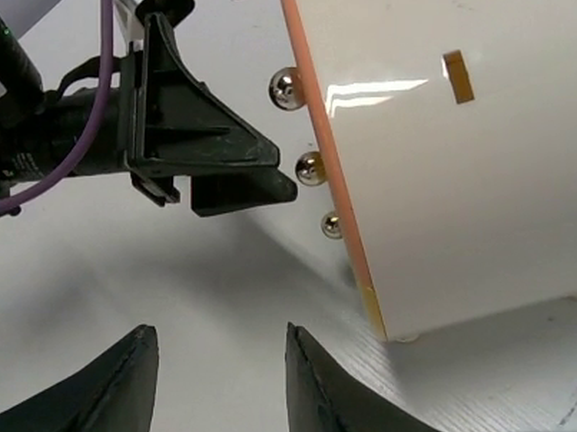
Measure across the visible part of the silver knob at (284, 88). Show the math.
Real size ≈ 2.2 cm
Endpoints: (280, 70), (290, 111)
Size in the image = √((290 - 280)² + (111 - 70)²) = 42 px
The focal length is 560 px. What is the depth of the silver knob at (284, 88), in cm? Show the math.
Distance from the camera = focal length · real size / size in the image = 560 · 2.2 / 42 = 29.3 cm
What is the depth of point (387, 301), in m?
0.284
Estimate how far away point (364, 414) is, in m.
0.088
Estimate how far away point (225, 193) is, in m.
0.399
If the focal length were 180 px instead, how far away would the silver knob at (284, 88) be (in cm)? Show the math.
Distance from the camera = focal length · real size / size in the image = 180 · 2.2 / 42 = 9.4 cm
